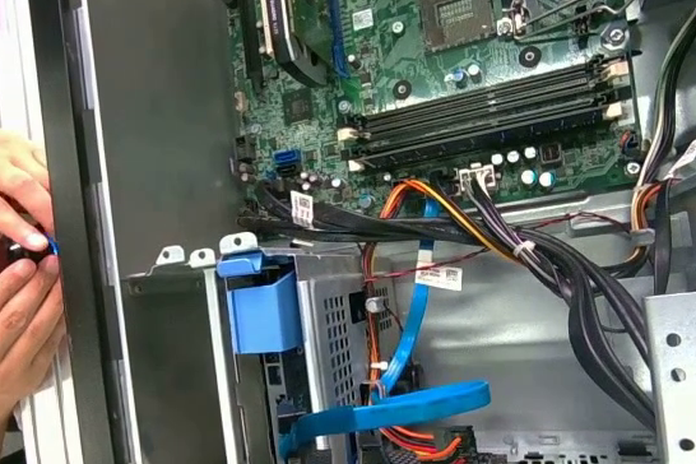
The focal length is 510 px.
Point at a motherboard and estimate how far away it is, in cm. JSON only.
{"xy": [381, 75], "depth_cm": 32.1}
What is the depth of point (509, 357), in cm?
31.6
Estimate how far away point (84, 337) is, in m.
0.214
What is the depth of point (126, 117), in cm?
23.9
